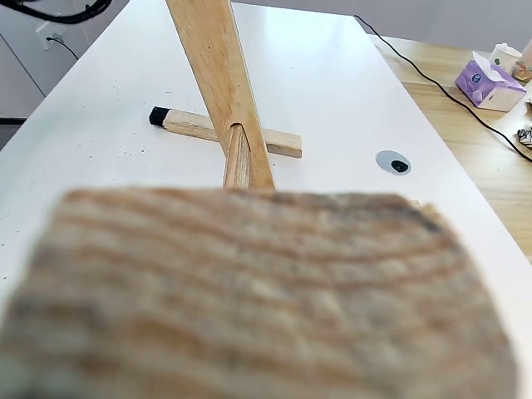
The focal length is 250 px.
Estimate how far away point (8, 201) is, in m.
0.291
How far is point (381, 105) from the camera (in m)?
0.529
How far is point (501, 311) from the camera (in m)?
0.278
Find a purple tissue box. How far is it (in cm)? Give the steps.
Location: (495, 95)
Edge pixels: (465, 67), (511, 106)
Apparent size = √((511 - 465)² + (106 - 67)²) = 60 px
Physical size ≈ 14.6 cm
Depth = focal length × physical size / apparent size = 250 × 14.6 / 60 = 60.8 cm
